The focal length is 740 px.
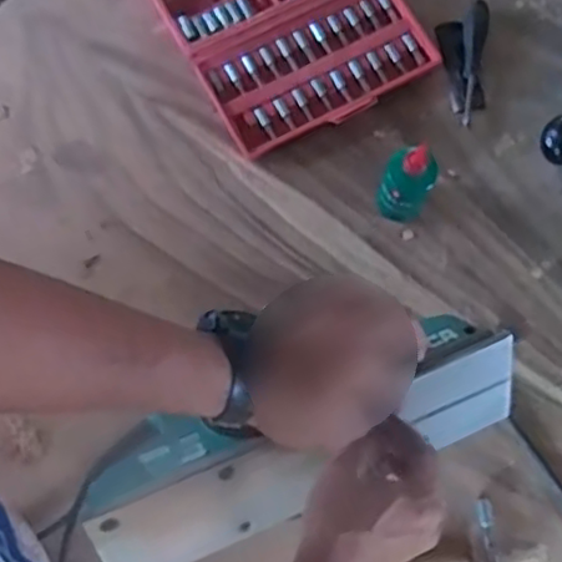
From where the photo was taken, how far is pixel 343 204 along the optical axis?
2.483 ft

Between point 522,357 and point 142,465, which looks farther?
point 522,357

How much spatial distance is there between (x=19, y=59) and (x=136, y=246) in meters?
0.245

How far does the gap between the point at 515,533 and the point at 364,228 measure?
32.2 centimetres

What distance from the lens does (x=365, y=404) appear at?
21.20 inches

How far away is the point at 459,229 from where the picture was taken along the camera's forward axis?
29.21 inches

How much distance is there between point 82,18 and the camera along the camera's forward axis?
0.806 m

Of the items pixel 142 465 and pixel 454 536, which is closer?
pixel 142 465

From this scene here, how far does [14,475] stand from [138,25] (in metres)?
0.480

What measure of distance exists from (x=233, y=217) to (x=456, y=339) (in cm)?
27.3

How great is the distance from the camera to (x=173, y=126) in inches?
30.26

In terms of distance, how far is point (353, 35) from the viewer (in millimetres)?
799

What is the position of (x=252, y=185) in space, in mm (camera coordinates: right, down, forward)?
(-30, -97, 754)

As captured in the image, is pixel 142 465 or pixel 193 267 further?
pixel 193 267

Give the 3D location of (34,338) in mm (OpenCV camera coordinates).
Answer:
(-132, 31, 391)

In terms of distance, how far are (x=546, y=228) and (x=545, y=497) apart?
0.264 meters

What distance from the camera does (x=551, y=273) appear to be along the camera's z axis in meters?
0.734

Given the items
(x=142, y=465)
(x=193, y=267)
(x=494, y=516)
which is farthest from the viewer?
(x=193, y=267)

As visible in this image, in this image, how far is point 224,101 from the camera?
2.530ft

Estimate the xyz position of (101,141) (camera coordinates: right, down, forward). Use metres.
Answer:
(-0.186, -0.143, 0.762)

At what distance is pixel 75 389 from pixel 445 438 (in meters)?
0.325

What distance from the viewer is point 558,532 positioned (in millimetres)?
662

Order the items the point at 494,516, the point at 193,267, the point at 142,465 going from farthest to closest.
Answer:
the point at 193,267 > the point at 494,516 > the point at 142,465
